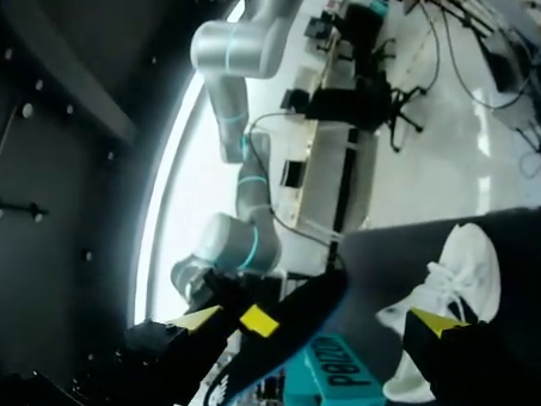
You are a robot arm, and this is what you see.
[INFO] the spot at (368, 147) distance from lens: 117 in
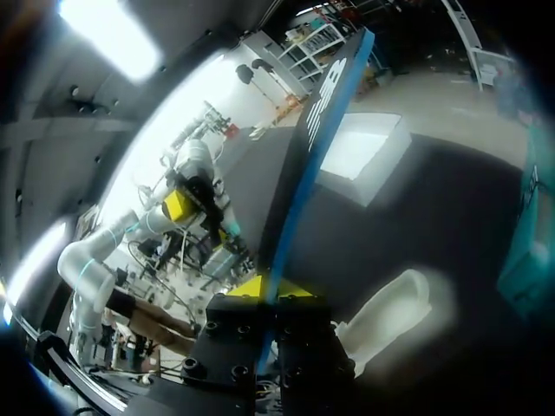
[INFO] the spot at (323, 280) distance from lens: 16 in
